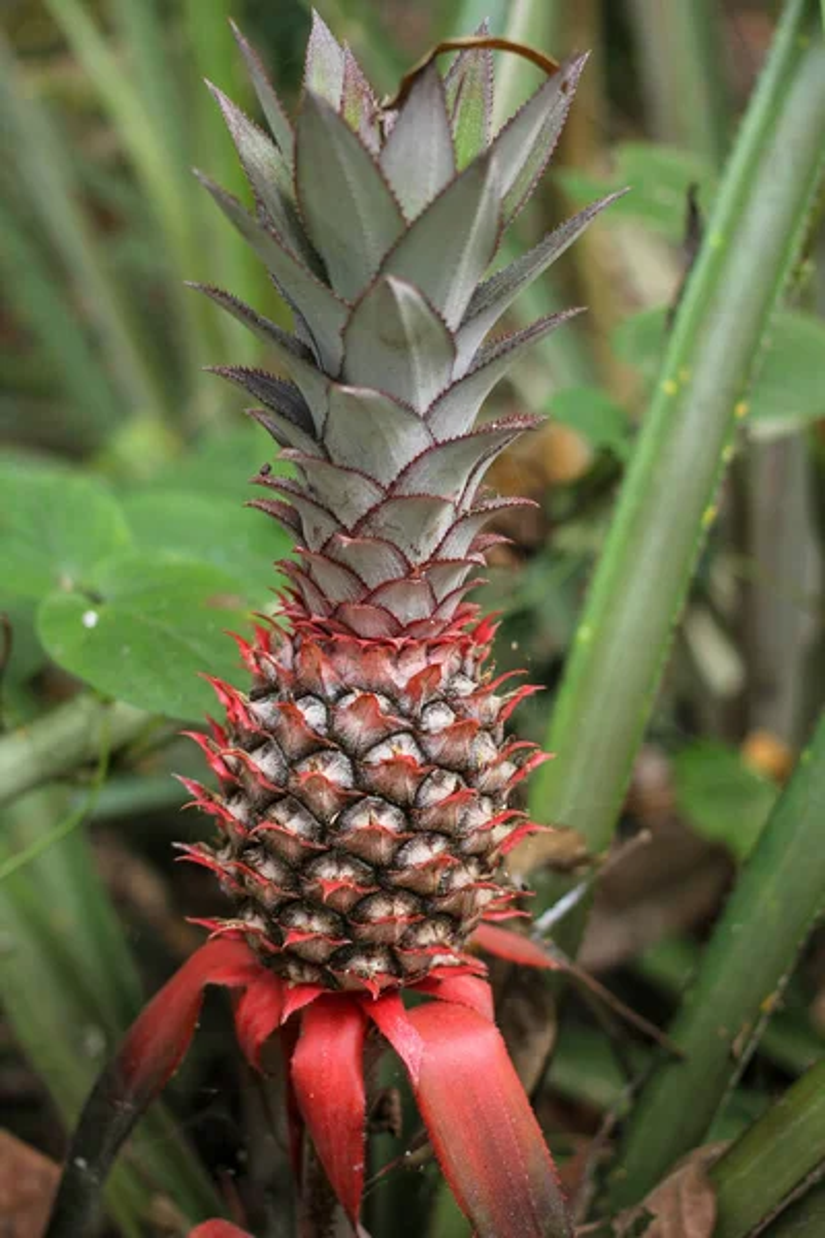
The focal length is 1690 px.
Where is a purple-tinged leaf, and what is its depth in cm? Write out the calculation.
Position in the image: (343, 199)
Opposite edges: (312, 93), (366, 285)
Size in pixels = √((366 − 312)² + (285 − 93)²) = 199 px
Real size ≈ 5.4 cm
Distance = focal length × real size ÷ size in pixels = 1690 × 5.4 ÷ 199 = 45.9 cm
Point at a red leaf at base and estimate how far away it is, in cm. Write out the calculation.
Position in the image: (335, 1092)
Opposite edges: (326, 997), (353, 1222)
Size in pixels = √((353 − 326)² + (1222 − 997)²) = 227 px
Real size ≈ 6.5 cm
Distance = focal length × real size ÷ size in pixels = 1690 × 6.5 ÷ 227 = 48.4 cm
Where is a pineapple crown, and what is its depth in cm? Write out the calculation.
Position in the image: (390, 324)
Opposite edges: (378, 634), (427, 64)
Size in pixels = √((427 − 378)² + (634 − 64)²) = 572 px
Real size ≈ 16.4 cm
Distance = focal length × real size ÷ size in pixels = 1690 × 16.4 ÷ 572 = 48.5 cm
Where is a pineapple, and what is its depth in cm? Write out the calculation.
Position in the image: (382, 518)
Opposite edges: (357, 989), (432, 64)
Size in pixels = √((432 − 357)² + (989 − 64)²) = 928 px
Real size ≈ 26.9 cm
Distance = focal length × real size ÷ size in pixels = 1690 × 26.9 ÷ 928 = 49.0 cm
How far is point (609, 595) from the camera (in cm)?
64.5
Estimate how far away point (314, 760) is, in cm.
48.8
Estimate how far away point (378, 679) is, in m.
0.496
